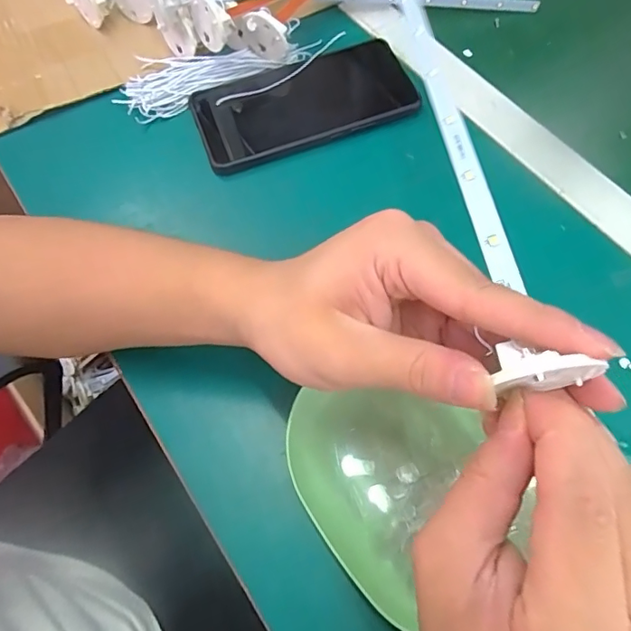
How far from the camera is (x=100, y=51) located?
0.386 metres

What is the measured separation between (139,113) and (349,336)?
277 millimetres

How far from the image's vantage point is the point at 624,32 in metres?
0.488

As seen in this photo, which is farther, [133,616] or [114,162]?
[133,616]

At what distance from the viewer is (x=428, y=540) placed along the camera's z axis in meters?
0.169

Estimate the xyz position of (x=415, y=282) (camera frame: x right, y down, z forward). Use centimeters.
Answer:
(3.4, -1.2, 17.3)

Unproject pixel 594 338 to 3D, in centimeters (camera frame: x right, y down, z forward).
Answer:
(8.3, 0.6, 15.0)

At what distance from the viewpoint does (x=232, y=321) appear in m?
0.221

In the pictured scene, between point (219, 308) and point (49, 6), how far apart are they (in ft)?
1.222

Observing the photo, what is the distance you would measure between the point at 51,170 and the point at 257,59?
0.588ft

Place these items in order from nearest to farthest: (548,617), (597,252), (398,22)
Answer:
1. (548,617)
2. (597,252)
3. (398,22)

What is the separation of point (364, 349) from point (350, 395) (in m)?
0.108

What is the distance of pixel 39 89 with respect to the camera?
14.43 inches

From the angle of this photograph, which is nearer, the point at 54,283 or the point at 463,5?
the point at 54,283

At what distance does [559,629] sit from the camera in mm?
126

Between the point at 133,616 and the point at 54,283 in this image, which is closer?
the point at 54,283

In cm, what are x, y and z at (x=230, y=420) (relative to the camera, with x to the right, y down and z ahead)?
(-4.8, 5.8, 29.7)

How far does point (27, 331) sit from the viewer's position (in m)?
0.272

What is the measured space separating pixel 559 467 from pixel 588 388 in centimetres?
4.7

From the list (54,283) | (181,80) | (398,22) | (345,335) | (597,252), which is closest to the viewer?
(345,335)

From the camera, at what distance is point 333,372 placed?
19.0cm

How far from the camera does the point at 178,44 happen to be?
1.214 feet

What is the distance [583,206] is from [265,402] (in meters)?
0.248
